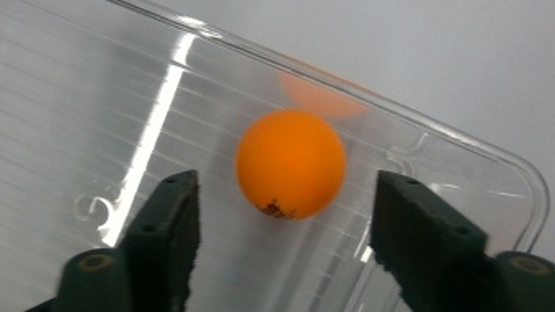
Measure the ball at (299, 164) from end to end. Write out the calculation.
Actual span ≈ 4.0 cm
Edges: (235, 164), (346, 164)
Span in the image = 346 − 235 = 111 px
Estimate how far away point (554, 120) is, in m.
0.149
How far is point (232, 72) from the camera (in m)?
0.160
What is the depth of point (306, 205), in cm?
12.3
